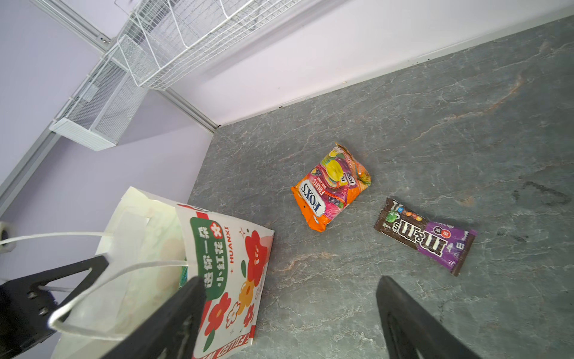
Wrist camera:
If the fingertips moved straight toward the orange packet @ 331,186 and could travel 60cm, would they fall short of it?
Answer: no
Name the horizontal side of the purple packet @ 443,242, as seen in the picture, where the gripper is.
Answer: left
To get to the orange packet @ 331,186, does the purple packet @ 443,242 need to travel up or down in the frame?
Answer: up
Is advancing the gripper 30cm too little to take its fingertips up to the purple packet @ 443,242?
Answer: no
